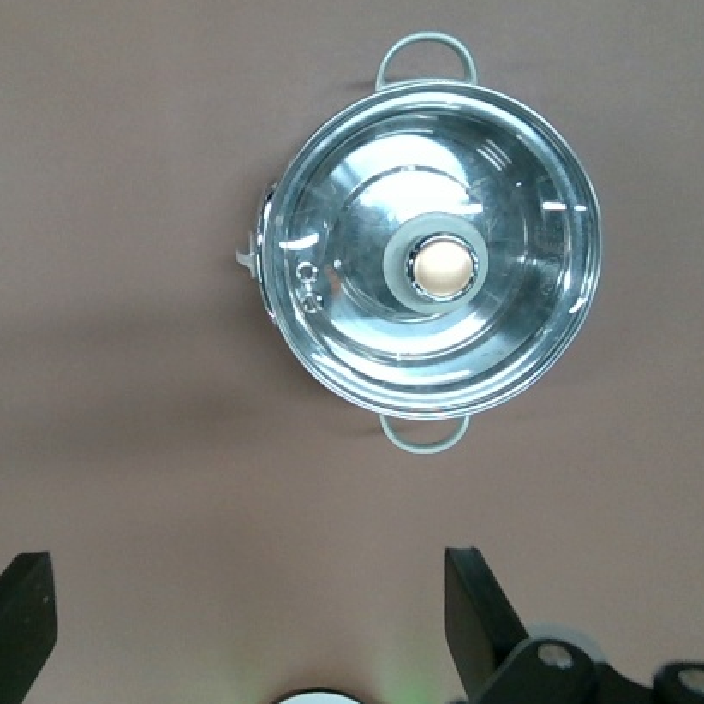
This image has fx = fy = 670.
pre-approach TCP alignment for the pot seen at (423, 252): 9.6cm right, 7.2cm up
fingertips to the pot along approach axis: 26.9cm
